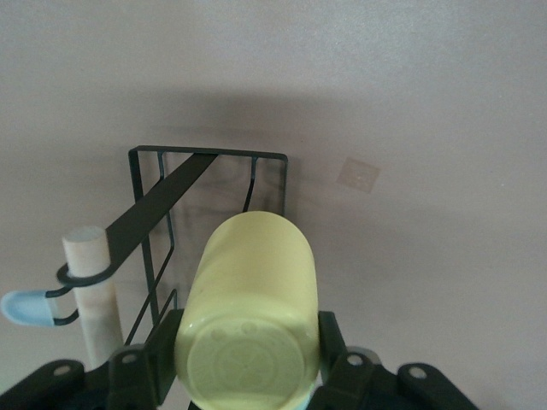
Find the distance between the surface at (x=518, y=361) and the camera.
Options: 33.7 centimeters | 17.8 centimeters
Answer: 33.7 centimeters
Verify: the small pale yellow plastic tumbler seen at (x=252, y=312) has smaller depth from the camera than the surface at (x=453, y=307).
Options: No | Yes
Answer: Yes
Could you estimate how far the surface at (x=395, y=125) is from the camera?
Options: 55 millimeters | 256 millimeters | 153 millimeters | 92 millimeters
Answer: 256 millimeters
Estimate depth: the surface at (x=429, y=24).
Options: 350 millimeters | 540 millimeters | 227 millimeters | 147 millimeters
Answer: 227 millimeters
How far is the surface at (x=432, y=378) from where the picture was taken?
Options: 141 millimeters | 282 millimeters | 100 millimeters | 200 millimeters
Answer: 100 millimeters
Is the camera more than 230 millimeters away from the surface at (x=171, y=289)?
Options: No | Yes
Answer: Yes
